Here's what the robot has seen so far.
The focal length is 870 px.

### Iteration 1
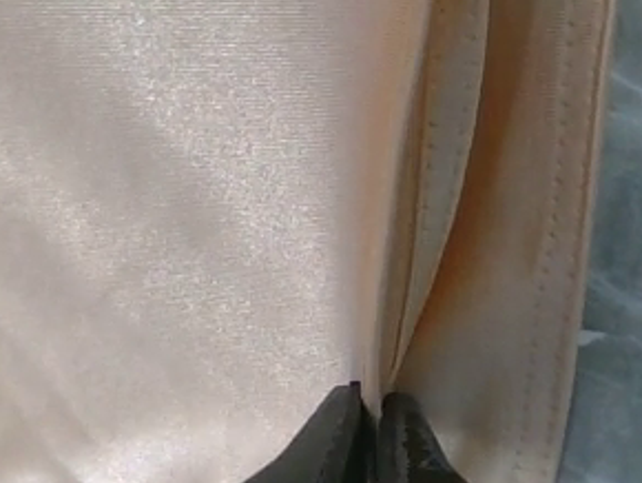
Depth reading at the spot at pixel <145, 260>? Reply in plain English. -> From the look of it, the spot at pixel <145, 260> is 16.6 centimetres from the camera.
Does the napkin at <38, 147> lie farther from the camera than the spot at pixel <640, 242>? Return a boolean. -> True
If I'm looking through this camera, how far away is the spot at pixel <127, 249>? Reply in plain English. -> The photo places the spot at pixel <127, 249> at a depth of 16.6 centimetres.

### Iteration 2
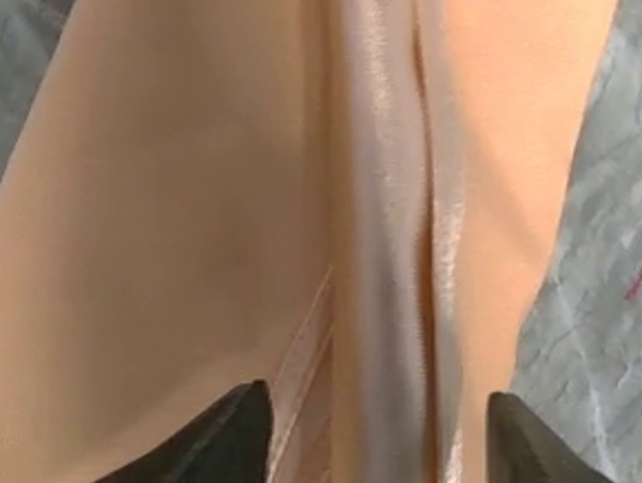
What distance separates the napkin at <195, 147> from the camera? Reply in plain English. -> The range from the camera to the napkin at <195, 147> is 15.5 centimetres.
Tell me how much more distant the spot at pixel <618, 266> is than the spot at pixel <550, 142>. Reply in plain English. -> The extra depth of the spot at pixel <618, 266> over the spot at pixel <550, 142> is 3.1 centimetres.
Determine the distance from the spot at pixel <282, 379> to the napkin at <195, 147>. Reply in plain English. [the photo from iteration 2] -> The actual distance between the spot at pixel <282, 379> and the napkin at <195, 147> is close to 4.8 centimetres.
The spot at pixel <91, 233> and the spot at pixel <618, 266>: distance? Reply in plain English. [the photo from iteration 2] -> The distance separating the spot at pixel <91, 233> and the spot at pixel <618, 266> is roughly 12.5 centimetres.
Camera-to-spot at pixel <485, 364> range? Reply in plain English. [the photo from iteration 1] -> In camera coordinates, the spot at pixel <485, 364> has a depth of 15.2 centimetres.
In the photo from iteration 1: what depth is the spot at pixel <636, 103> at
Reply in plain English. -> The camera is separated from the spot at pixel <636, 103> by 13.0 centimetres.
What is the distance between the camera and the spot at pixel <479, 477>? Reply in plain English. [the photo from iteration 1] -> The spot at pixel <479, 477> lies at roughly 16.1 centimetres from the camera.
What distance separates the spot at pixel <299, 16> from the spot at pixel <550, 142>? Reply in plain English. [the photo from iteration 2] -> Going straight from the spot at pixel <299, 16> to the spot at pixel <550, 142> covers 5.7 centimetres.
